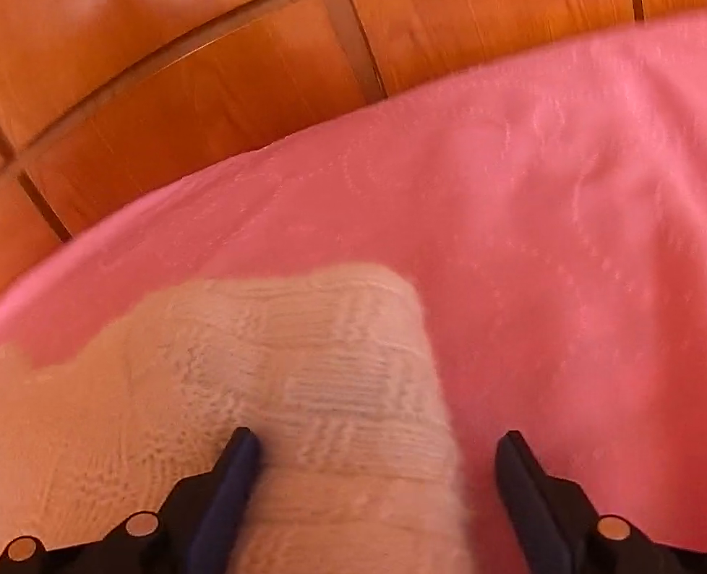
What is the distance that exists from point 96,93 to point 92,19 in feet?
0.258

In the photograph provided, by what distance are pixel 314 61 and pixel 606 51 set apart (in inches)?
10.48

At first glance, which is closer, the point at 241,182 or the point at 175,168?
the point at 241,182

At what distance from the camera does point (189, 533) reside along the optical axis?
7.3 cm

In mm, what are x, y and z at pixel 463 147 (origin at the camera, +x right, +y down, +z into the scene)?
(63, -82, 245)

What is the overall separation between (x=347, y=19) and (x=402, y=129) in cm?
19.0

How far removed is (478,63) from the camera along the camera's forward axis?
1.388 ft

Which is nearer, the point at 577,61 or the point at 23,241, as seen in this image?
the point at 577,61

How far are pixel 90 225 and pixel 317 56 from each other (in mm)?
301

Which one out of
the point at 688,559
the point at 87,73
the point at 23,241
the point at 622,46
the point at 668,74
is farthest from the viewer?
the point at 23,241

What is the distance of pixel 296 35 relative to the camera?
0.379 m

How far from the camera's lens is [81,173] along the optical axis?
1.314 feet

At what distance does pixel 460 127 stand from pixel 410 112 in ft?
0.162

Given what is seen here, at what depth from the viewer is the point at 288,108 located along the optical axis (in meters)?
0.420

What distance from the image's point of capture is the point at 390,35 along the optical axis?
0.395 m

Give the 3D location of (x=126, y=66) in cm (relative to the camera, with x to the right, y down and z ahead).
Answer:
(-22.2, -21.9, 35.6)

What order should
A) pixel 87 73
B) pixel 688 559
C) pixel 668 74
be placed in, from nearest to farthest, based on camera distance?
pixel 688 559
pixel 668 74
pixel 87 73

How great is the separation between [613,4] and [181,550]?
0.613 m

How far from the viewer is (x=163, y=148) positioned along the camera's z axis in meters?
0.412

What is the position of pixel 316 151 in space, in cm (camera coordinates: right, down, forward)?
(-2.6, -9.5, 30.0)

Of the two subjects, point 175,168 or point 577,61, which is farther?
point 175,168

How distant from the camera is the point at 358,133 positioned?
0.971 ft

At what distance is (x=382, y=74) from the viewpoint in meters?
0.417
